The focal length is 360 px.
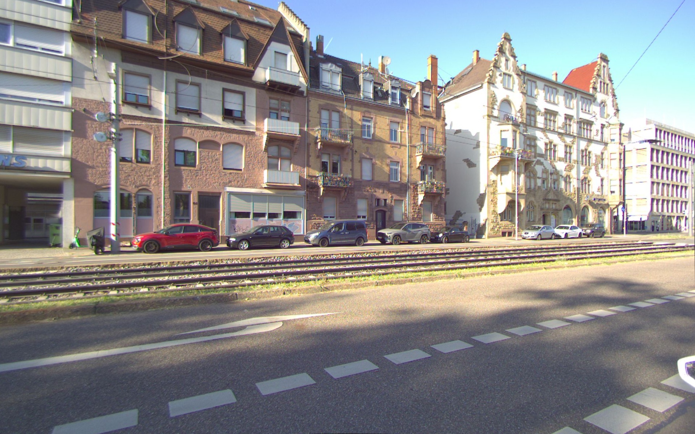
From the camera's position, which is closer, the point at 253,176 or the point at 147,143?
the point at 147,143

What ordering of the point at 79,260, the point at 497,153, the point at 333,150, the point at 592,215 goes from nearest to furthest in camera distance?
the point at 79,260 → the point at 333,150 → the point at 497,153 → the point at 592,215

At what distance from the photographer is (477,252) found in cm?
1756

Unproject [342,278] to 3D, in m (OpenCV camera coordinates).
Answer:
(-0.17, 1.28, 8.07)

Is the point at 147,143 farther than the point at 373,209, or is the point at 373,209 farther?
the point at 373,209

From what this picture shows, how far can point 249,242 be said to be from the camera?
69.6 ft

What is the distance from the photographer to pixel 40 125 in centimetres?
2003

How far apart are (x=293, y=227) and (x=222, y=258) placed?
13.7 metres

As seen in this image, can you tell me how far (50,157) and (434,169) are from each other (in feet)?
94.8

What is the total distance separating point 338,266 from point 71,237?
1791 centimetres

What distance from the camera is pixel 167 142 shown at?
2309 cm

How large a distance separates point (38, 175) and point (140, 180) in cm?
531

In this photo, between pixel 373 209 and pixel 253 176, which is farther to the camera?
pixel 373 209

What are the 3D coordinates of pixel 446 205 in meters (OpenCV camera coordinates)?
(11.58, -1.55, 42.67)

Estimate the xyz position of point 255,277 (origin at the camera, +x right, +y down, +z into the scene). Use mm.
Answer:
(-2707, 1608, 10206)

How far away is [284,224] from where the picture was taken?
27.1 metres

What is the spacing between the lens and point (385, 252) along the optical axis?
1655cm

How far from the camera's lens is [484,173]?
3803 centimetres

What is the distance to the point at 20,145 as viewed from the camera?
1959 cm

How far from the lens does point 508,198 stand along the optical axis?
40160 mm

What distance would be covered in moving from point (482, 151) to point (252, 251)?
2926 cm

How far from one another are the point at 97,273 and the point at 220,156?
593 inches

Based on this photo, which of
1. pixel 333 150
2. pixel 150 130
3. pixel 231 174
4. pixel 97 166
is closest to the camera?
pixel 97 166
